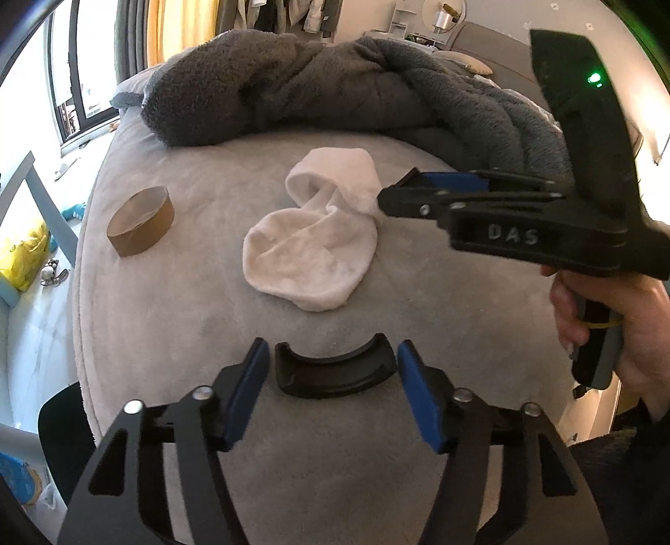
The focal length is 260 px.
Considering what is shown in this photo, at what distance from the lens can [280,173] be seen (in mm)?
223

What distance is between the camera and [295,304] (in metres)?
0.134

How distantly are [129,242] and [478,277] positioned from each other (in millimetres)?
258

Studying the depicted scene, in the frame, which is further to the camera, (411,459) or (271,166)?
(271,166)

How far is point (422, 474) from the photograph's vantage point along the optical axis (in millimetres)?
94

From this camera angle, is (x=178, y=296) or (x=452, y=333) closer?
(x=178, y=296)

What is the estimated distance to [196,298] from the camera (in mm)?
128

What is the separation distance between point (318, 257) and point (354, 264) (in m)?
0.023

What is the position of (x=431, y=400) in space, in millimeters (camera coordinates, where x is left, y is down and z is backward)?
(-32, 39, -72)

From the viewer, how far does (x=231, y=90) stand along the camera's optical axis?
0.638 ft

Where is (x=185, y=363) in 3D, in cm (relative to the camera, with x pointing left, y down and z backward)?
(7.2, 4.1, -10.5)

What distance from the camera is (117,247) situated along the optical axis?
127mm

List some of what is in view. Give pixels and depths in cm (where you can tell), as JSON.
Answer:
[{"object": "bed", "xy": [175, 335], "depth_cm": 11.2}, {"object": "cardboard ring", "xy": [140, 220]}, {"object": "white sock", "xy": [309, 255], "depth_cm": 14.9}]

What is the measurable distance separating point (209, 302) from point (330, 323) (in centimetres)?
6.7

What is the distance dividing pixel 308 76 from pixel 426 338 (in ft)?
0.939

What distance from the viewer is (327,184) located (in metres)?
0.172

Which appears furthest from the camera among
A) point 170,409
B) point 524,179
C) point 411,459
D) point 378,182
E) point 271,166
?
point 271,166

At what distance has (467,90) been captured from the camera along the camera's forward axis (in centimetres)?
26.7
